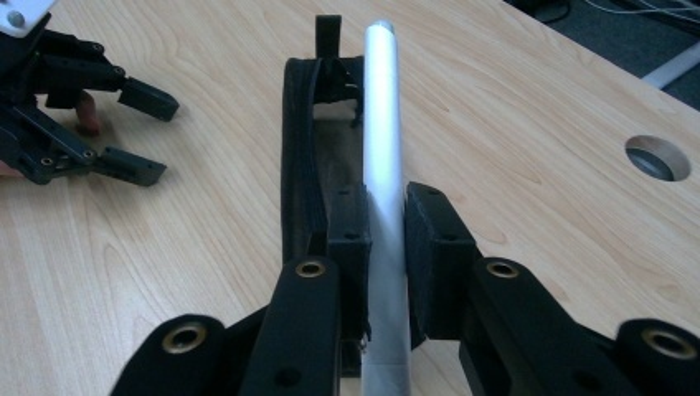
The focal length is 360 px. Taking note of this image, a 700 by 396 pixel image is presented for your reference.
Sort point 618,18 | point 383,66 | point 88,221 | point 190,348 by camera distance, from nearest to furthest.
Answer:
1. point 190,348
2. point 383,66
3. point 88,221
4. point 618,18

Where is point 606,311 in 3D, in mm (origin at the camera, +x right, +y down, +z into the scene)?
(163, 72, 226)

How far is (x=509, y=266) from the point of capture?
0.236ft

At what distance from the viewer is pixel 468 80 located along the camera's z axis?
0.345m

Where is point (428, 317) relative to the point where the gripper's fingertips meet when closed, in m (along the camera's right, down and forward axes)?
(0.009, 0.020, -0.033)

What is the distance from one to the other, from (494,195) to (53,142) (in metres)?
0.298

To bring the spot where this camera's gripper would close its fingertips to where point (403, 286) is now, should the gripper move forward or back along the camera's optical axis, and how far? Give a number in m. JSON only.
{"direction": "back", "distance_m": 0.018}

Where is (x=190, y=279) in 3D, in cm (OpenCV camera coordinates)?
(-10.2, 5.3, 23.0)

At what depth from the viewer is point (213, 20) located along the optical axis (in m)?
0.387

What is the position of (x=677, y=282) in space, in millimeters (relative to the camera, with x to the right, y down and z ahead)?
(219, 57, 238)

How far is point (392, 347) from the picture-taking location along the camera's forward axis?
3.50 inches

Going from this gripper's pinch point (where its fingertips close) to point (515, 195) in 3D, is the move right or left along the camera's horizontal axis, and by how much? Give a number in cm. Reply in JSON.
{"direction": "right", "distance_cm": 11.8}

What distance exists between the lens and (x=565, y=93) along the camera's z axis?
0.339 m

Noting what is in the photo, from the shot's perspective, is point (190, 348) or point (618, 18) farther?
point (618, 18)

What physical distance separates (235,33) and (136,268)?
0.859ft

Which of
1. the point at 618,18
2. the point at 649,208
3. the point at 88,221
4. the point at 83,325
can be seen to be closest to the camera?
the point at 83,325

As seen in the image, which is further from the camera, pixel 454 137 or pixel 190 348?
pixel 454 137

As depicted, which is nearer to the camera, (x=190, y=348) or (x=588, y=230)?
(x=190, y=348)

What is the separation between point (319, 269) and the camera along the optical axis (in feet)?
0.239

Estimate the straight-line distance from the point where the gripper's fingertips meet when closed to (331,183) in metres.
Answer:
0.161

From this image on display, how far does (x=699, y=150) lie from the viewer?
305 mm

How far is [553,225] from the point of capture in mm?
259

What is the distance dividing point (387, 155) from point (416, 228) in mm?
28

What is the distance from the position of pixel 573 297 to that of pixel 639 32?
1.798m

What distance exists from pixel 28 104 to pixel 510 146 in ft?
1.119

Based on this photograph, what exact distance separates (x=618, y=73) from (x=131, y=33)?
0.501 metres

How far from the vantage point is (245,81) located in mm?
334
